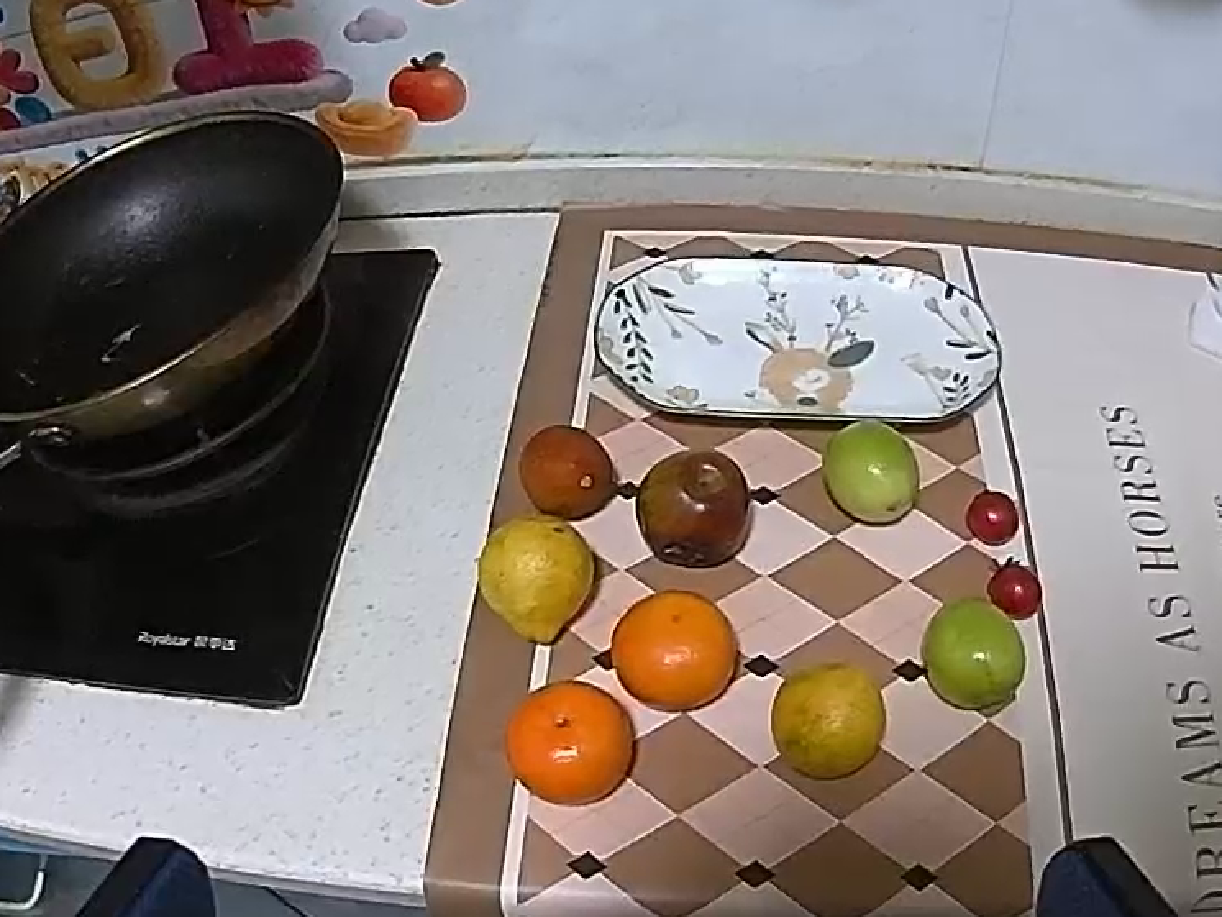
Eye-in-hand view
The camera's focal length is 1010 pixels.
Operator: To describe the dark red apple compared to the empty oval patterned plate at pixel [796, 340] in real life, which word is inaccurate, bigger or smaller?
Robot: bigger
Operator: Suppose a life-size photo of the dark red apple is scaled to the real-world size of the empty oval patterned plate at pixel [796, 340]. Does it get reduced?
Robot: no
